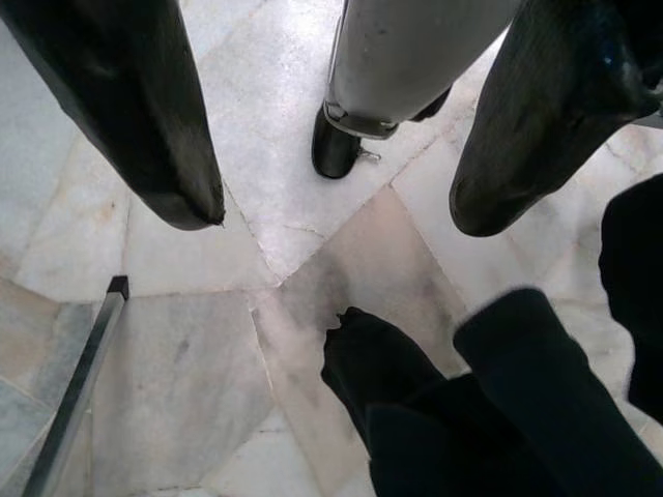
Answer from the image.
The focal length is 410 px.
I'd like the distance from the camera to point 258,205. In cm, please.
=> 61.2 cm
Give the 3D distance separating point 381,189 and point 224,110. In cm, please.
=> 26.0 cm
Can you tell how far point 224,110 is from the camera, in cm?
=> 59.4 cm
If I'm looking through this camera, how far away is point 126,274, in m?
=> 0.600 m
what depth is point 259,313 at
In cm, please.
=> 62.6 cm
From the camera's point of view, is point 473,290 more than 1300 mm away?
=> no
